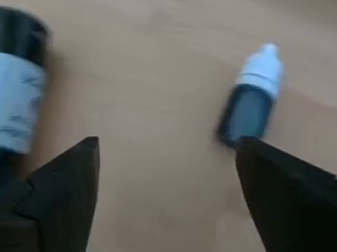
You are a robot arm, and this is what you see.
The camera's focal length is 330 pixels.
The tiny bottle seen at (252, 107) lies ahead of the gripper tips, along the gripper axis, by 0.03 meters.
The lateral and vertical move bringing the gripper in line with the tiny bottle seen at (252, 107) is 0.04 meters to the right and 0.00 meters up.
